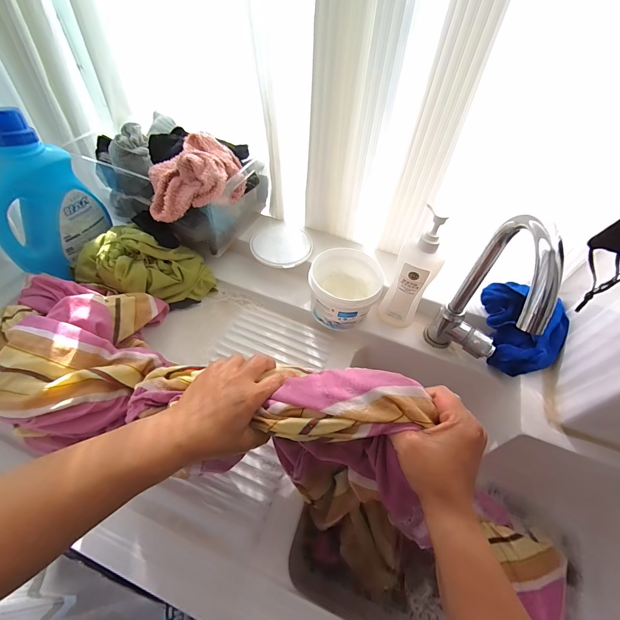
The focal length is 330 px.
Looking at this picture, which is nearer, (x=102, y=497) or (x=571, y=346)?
(x=102, y=497)

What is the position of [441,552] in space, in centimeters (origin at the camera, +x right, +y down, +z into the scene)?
(10.7, 19.7, 27.5)

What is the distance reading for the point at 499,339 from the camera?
578 mm

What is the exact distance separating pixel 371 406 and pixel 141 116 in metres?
0.805

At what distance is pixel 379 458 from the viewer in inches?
13.39

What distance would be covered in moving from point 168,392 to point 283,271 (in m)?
0.388

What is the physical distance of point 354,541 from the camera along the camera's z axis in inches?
19.78

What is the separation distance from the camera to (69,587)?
112.5 centimetres

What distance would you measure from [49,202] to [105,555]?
1.801 feet

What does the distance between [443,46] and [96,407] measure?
2.081ft

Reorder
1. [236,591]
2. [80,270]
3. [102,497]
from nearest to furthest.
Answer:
1. [102,497]
2. [236,591]
3. [80,270]

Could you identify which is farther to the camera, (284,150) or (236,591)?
(284,150)

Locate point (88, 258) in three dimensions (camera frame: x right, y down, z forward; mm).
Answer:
(-397, -93, 585)

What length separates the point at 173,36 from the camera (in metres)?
0.690

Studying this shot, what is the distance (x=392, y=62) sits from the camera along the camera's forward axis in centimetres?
42.4

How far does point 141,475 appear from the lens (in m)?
0.287

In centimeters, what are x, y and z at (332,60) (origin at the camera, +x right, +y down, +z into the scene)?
(3.1, -33.9, 43.6)

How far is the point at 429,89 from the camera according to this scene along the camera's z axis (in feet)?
1.434

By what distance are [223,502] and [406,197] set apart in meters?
0.548

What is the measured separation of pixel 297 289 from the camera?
72.2 centimetres

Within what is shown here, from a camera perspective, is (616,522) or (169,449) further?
(616,522)

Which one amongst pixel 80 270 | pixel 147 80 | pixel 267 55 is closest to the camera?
pixel 267 55

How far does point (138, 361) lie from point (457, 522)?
0.427 metres
